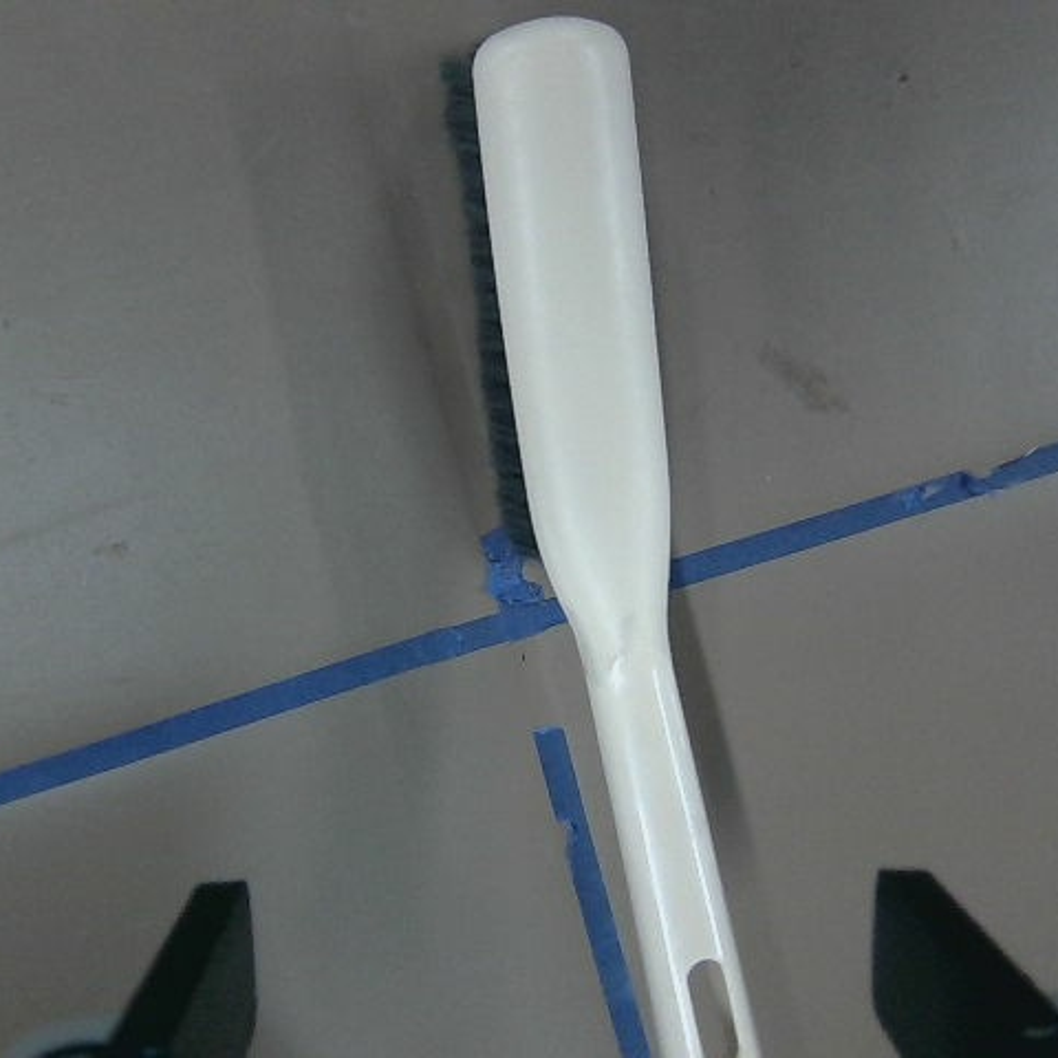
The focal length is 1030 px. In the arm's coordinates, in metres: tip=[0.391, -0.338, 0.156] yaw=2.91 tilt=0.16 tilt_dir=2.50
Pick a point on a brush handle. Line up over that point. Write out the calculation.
Brush handle: pixel (554, 104)
Spot straight below the gripper: (439, 627)
Offset right in the picture ~ 0.023 m
Offset up in the picture ~ 0.139 m
Picture right, in the arm's axes = (cos(yaw), sin(yaw)) = (cos(2.91), sin(2.91)) = (-0.973, 0.230)
Picture up, in the arm's axes = (-sin(yaw), cos(yaw)) = (-0.230, -0.973)
Move = offset right * picture right + offset up * picture up = 0.023 * (-0.973, 0.230) + 0.139 * (-0.230, -0.973) = (-0.054, -0.130) m
Goal = tip + move = (0.391, -0.338) + (-0.054, -0.130) = (0.337, -0.468) m
Length of the move = sqrt((-0.054)**2 + (-0.130)**2) = 0.141 m
Lined up before moving (within 0.02 m)? 0.141 >= 0.02, so no
